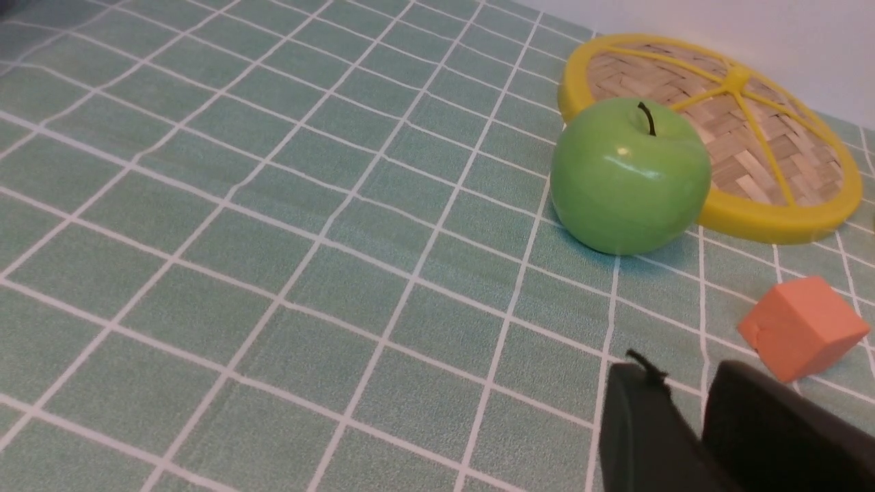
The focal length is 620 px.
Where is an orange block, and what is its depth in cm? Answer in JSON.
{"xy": [800, 326], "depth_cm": 28.8}
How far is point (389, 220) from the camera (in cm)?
30.8
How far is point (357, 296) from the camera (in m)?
0.27
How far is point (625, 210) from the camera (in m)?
0.29
